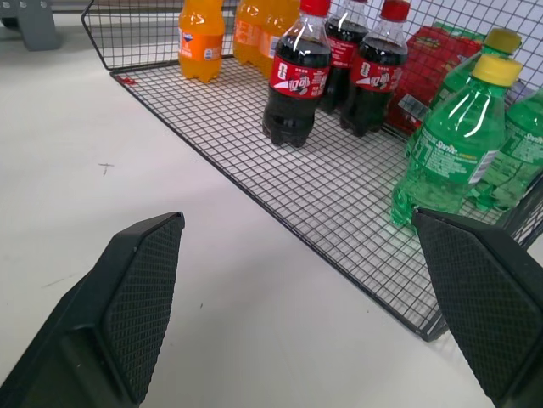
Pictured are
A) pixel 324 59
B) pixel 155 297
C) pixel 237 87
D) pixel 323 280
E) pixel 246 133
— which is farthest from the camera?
pixel 237 87

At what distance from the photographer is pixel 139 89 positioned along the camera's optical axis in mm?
446

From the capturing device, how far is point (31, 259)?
0.23 metres

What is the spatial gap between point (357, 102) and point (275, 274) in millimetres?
271

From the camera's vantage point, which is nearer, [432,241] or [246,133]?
[432,241]

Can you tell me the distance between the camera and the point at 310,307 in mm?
249

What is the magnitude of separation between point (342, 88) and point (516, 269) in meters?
0.44

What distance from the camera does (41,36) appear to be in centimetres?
47.2

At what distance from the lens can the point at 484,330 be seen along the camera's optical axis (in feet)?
0.23

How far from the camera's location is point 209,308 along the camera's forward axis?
0.761 ft

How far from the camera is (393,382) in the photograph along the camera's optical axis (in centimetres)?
21.6

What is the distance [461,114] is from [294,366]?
0.734 feet

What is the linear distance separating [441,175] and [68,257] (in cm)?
29.9

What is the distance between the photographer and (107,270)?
0.218ft

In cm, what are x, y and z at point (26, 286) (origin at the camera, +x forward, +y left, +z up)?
(22.0, 15.9, -5.6)

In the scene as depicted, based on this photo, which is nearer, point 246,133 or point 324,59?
point 324,59

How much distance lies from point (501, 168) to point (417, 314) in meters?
0.21

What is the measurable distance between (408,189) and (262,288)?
0.539 ft

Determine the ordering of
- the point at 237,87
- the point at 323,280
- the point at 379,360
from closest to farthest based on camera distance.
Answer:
the point at 379,360, the point at 323,280, the point at 237,87

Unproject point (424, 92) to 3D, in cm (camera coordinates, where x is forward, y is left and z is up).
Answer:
(48.1, -22.7, 15.8)

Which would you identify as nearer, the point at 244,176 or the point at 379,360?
the point at 379,360

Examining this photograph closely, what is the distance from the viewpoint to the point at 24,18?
448 millimetres

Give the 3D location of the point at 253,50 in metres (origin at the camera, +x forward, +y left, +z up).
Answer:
(0.551, 0.023, 0.249)
